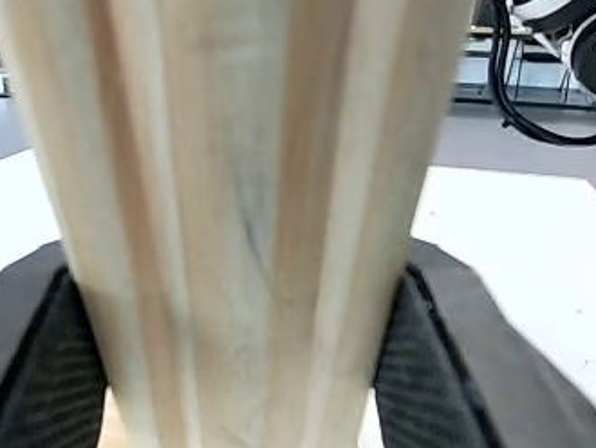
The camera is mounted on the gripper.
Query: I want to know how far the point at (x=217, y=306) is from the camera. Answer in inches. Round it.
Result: 3 inches
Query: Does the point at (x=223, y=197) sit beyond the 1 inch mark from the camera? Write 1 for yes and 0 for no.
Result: 1
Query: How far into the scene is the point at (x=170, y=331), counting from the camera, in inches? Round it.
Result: 3 inches
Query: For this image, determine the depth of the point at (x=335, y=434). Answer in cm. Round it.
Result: 9 centimetres
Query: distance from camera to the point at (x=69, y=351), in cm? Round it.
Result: 7 centimetres
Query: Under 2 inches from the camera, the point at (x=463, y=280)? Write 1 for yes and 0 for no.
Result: 0
